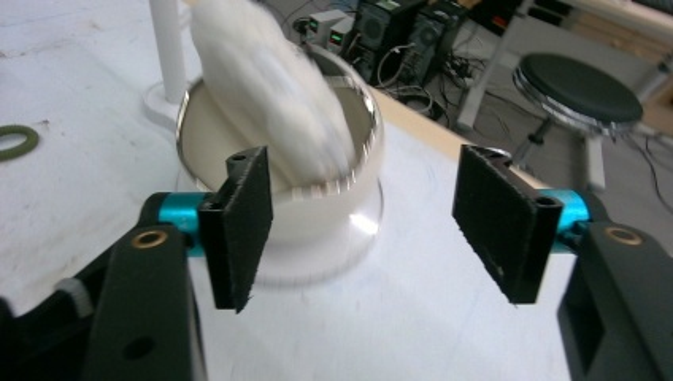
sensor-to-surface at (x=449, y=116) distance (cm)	158.2
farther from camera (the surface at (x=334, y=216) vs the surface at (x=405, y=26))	surface at (x=405, y=26)
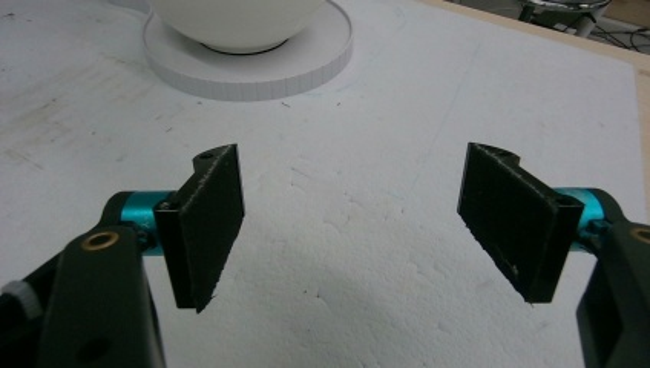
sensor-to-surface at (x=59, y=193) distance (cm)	17.1
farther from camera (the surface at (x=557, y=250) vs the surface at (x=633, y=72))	surface at (x=633, y=72)
